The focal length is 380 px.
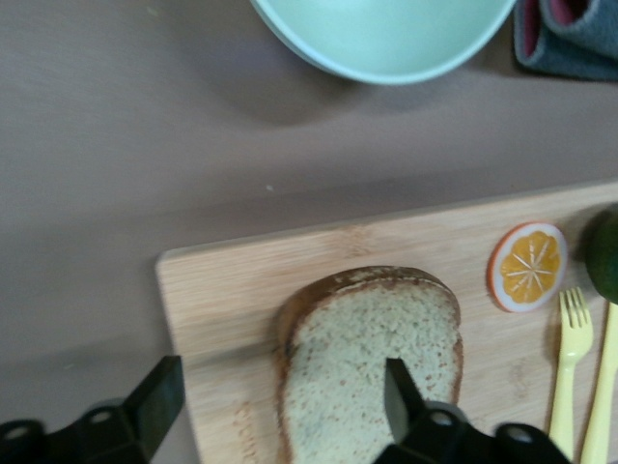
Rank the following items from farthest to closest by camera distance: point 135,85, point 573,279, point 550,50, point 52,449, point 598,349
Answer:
point 598,349
point 573,279
point 550,50
point 135,85
point 52,449

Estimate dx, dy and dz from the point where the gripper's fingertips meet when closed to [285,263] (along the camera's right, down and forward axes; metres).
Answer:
(-0.003, -0.044, 0.028)

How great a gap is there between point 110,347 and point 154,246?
5.9cm

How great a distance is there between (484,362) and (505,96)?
0.167m

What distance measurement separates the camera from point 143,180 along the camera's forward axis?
178 millimetres

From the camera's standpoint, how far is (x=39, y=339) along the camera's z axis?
0.596 ft

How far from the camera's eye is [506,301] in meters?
0.229

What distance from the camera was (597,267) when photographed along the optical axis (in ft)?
0.700

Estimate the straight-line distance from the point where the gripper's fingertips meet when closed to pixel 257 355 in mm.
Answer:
41

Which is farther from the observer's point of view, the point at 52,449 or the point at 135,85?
the point at 135,85

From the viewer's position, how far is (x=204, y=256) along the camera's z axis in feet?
0.596

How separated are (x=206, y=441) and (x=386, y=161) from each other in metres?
0.184

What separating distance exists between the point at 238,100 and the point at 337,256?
0.093 meters

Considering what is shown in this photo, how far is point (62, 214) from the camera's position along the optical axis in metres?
0.172

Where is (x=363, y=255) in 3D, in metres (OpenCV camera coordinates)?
(0.028, 0.012, 0.203)

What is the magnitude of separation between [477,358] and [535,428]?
0.492 ft

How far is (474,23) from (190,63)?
12.4 cm

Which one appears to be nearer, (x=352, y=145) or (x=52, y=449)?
(x=52, y=449)

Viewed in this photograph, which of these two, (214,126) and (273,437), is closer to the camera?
(214,126)

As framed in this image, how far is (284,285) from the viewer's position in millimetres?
195

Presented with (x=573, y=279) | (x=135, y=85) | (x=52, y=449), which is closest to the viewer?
(x=52, y=449)

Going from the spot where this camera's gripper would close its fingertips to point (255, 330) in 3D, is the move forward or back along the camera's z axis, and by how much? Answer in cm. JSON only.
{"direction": "forward", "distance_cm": 3.3}

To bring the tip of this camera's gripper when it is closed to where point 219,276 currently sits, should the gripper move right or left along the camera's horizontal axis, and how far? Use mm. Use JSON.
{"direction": "left", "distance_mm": 35}

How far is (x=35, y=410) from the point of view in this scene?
0.189m

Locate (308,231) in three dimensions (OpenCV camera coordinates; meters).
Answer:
(-0.001, -0.001, 0.195)

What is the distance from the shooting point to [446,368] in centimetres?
21.4

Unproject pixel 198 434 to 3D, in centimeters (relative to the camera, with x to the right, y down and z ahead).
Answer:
(-6.2, 11.0, 20.3)
